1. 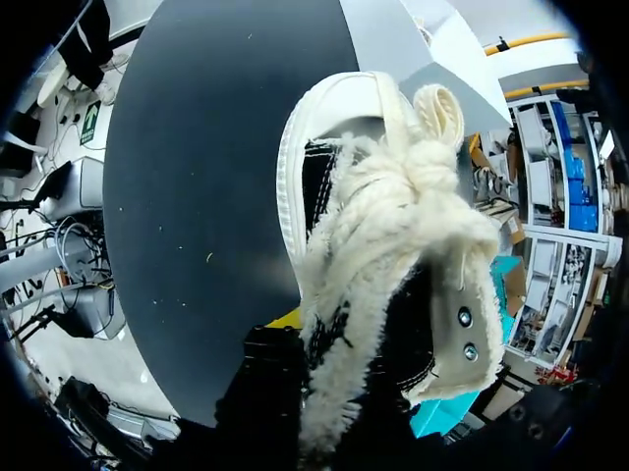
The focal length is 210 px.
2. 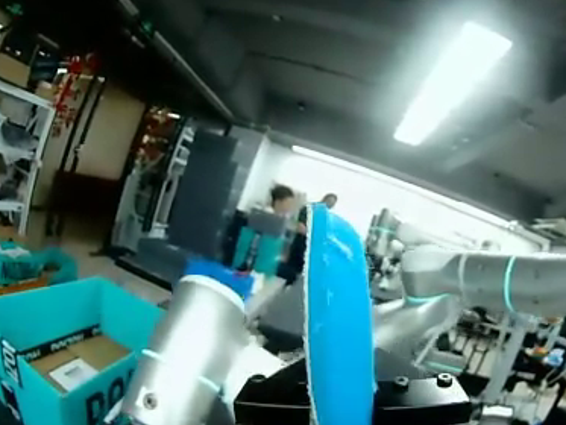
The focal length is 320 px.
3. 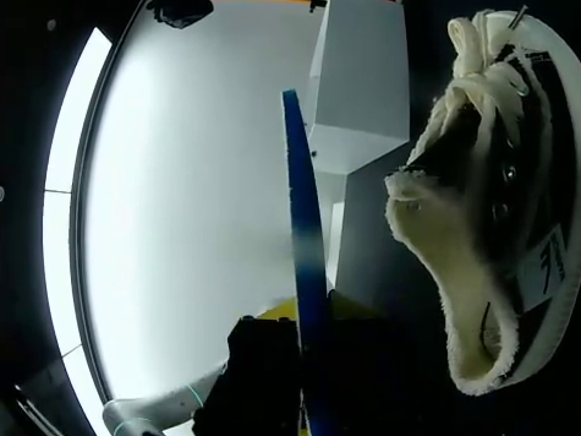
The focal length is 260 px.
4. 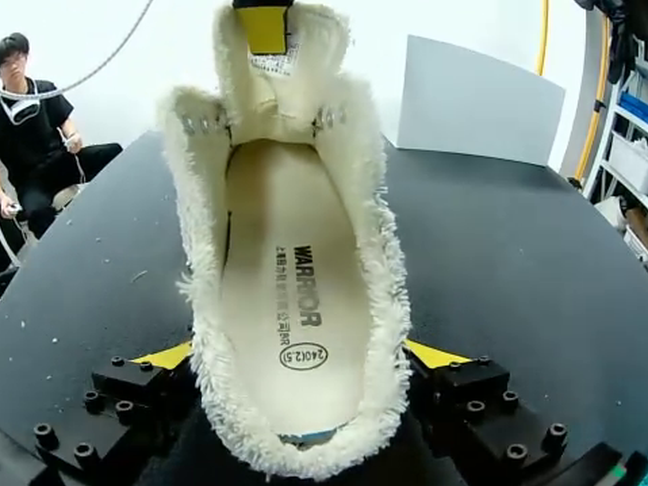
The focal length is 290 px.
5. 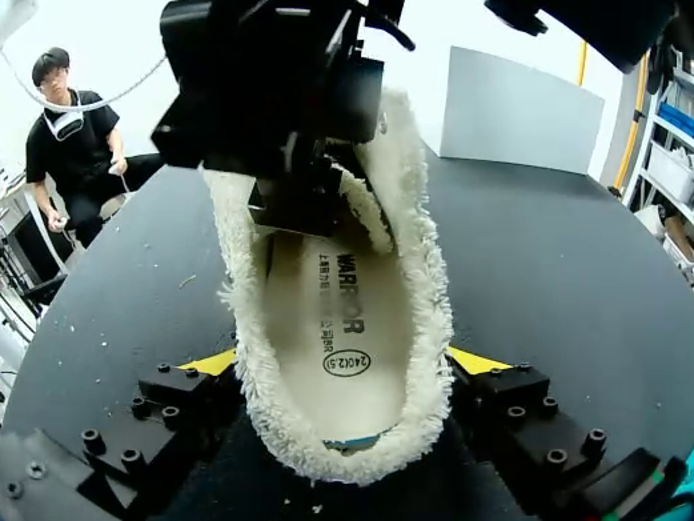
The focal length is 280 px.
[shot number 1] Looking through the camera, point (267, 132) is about 22.4 centimeters away.
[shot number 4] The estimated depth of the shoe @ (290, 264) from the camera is 12.8 centimeters.
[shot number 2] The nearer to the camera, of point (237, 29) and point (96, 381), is point (96, 381).
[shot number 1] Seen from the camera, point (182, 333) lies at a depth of 20.6 centimeters.
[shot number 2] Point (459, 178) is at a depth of 387.0 centimeters.
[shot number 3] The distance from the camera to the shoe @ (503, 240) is 7.3 centimeters.
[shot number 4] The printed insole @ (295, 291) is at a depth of 11.9 centimeters.
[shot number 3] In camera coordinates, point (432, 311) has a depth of 23.9 centimeters.
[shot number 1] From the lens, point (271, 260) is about 24.1 centimeters away.
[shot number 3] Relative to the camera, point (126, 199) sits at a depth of 157.1 centimeters.
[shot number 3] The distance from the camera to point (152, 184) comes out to 155.9 centimeters.
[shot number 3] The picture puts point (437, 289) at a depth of 23.6 centimeters.
